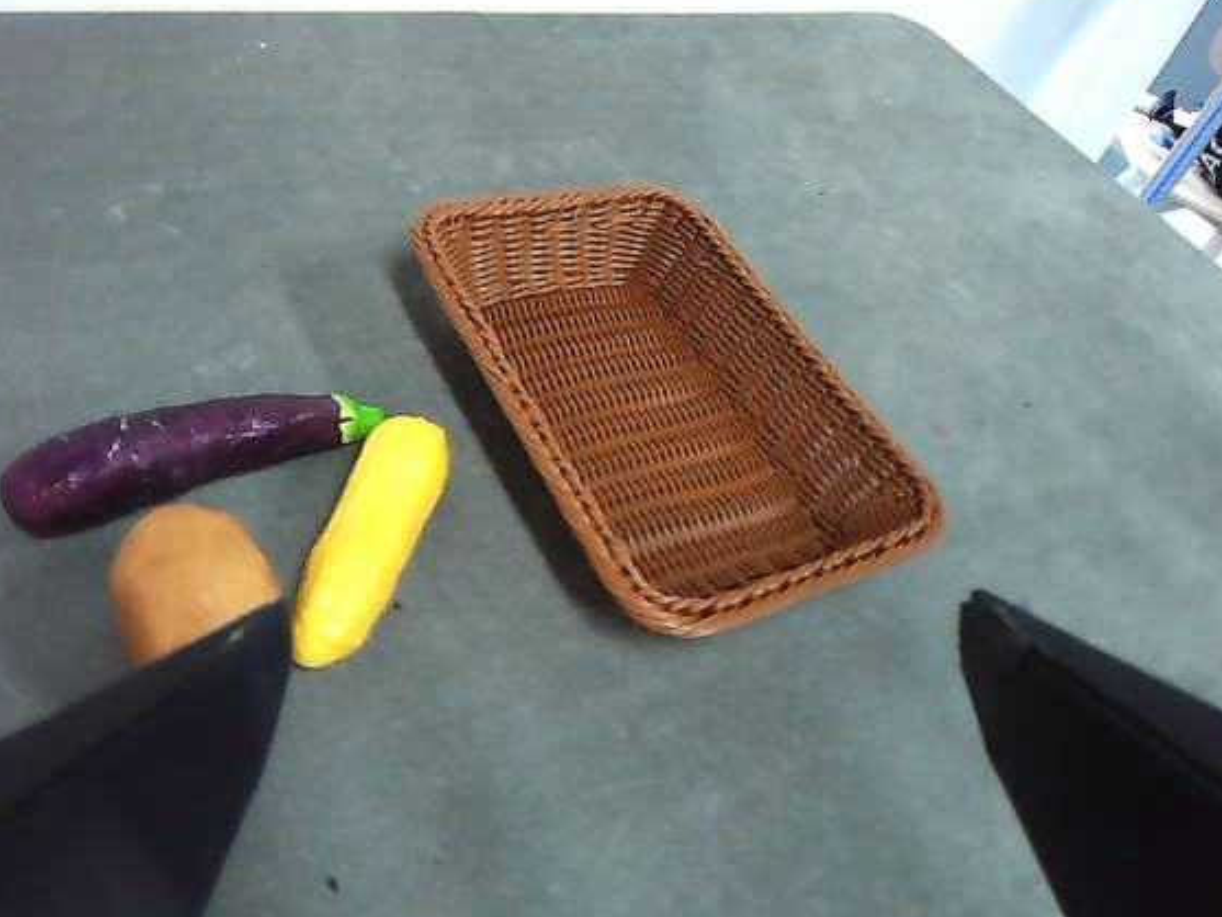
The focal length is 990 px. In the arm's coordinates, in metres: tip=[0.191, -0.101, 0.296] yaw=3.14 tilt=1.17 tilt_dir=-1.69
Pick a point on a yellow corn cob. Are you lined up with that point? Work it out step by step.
Yellow corn cob: pixel (367, 536)
Going straight down, the gripper lands: below the picture
Offset right in the picture ≈ -0.050 m
Offset up in the picture ≈ 0.198 m
Picture right, in the arm's axes = (cos(yaw), sin(yaw)) = (cos(3.14), sin(3.14)) = (-1.000, 0.002)
Picture up, in the arm's axes = (-sin(yaw), cos(yaw)) = (-0.002, -1.000)
Move = offset right × picture right + offset up × picture up = -0.050 × (-1.000, 0.002) + 0.198 × (-0.002, -1.000) = (0.050, -0.198) m
Target = tip + move = (0.191, -0.101) + (0.050, -0.198) = (0.241, -0.299) m
Distance to move = √(0.050² + (-0.198)²) = 0.204 m
Lined up (within 0.02 m)? 0.204 ≥ 0.02, so no
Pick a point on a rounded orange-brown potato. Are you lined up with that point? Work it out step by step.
Rounded orange-brown potato: pixel (191, 578)
Going straight down, the gripper lands: below the picture
Offset right in the picture ≈ -0.107 m
Offset up in the picture ≈ 0.151 m
Picture right, in the arm's axes = (cos(yaw), sin(yaw)) = (cos(3.14), sin(3.14)) = (-1.000, 0.002)
Picture up, in the arm's axes = (-sin(yaw), cos(yaw)) = (-0.002, -1.000)
Move = offset right × picture right + offset up × picture up = -0.107 × (-1.000, 0.002) + 0.151 × (-0.002, -1.000) = (0.107, -0.151) m
Target = tip + move = (0.191, -0.101) + (0.107, -0.151) = (0.298, -0.252) m
Distance to move = √(0.107² + (-0.151)²) = 0.185 m
Lined up (within 0.02 m)? 0.185 ≥ 0.02, so no
